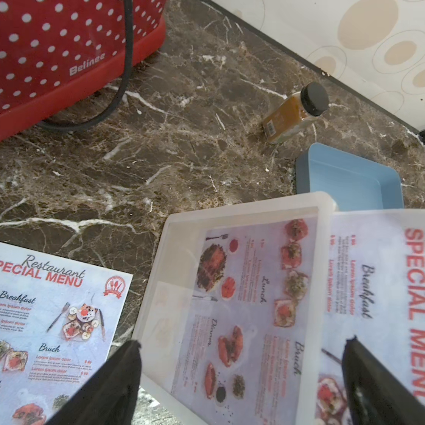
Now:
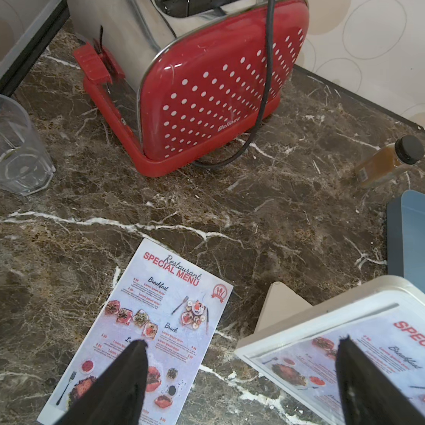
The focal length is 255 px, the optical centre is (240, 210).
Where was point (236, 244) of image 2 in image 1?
[125, 230]
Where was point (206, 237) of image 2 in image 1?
[79, 228]
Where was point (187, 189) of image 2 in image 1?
[39, 164]
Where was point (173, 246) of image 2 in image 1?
[28, 247]
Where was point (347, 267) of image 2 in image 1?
hidden
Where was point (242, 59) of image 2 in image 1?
out of view
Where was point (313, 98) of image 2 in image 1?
[210, 32]
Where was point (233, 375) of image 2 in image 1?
hidden
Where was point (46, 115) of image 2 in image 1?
out of view
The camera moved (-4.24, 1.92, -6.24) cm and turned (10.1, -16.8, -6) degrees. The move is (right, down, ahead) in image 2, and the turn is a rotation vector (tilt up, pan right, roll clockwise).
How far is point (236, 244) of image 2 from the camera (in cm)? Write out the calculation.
Match in image 1: (125, 230)
Lens distortion: small
With the camera's turn undone = (125, 230) rotated by (-10.1, 16.8, 6) degrees = (201, 265)
Shift in x = 201 - 236 = -35 px
Pixels from centre = 201 - 240 = -39 px
Depth = (focal length · move right - pixels from centre · move ahead) / shift = (255 · (-4.24) - (-39) · (-6.24)) / (-35) = (-1081.2 - 243.36) / (-35) = -1324.56 / (-35) = 37.8 cm
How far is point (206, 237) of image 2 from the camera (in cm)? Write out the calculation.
Match in image 1: (79, 228)
Lens distortion: small
With the camera's turn undone = (79, 228) rotated by (-10.1, 16.8, 6) degrees = (164, 258)
Shift in x = 164 - 206 = -42 px
Pixels from centre = 164 - 240 = -76 px
Depth = (focal length · move right - pixels from centre · move ahead) / shift = (255 · (-4.24) - (-76) · (-6.24)) / (-42) = (-1081.2 - 474.24) / (-42) = -1555.44 / (-42) = 37.0 cm
